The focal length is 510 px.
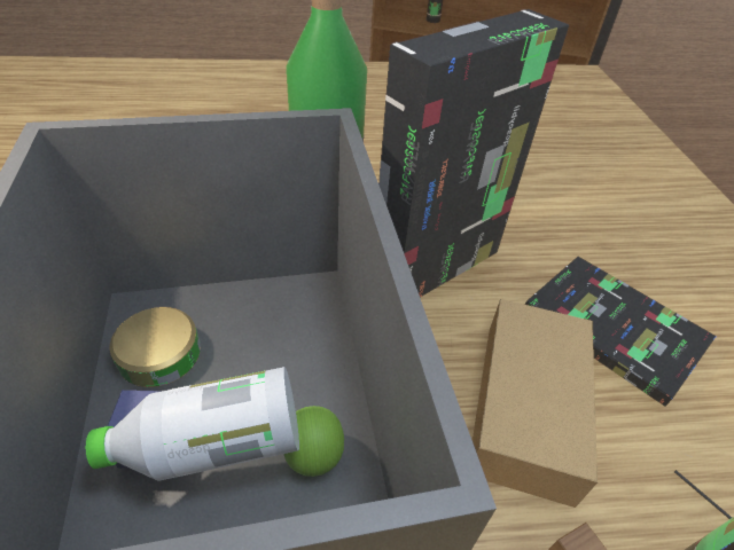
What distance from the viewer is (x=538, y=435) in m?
0.45

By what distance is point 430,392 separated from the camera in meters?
0.28

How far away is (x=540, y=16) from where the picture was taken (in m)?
0.50

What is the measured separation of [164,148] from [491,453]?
0.41m

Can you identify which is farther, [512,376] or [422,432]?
[512,376]

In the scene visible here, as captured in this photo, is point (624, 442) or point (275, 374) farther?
point (624, 442)

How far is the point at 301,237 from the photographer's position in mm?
606

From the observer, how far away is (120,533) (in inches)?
16.68

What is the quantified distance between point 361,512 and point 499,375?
0.942 ft

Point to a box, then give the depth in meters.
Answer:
(462, 136), 0.490 meters

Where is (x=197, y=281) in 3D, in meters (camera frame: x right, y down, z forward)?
(-0.207, 0.008, 0.623)

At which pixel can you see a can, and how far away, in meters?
[155,346], 0.516 meters

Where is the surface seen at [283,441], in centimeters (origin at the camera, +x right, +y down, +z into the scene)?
(-6.3, 12.6, 38.4)

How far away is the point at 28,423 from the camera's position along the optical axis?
15.18 inches

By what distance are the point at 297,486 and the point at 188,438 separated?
0.13m

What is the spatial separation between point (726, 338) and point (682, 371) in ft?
0.36

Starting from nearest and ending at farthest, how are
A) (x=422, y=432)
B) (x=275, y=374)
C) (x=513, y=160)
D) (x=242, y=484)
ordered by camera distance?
(x=422, y=432) → (x=275, y=374) → (x=242, y=484) → (x=513, y=160)

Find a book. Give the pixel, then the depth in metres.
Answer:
(627, 328), 0.596 metres

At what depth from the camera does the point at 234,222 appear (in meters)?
0.57

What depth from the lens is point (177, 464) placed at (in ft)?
1.23
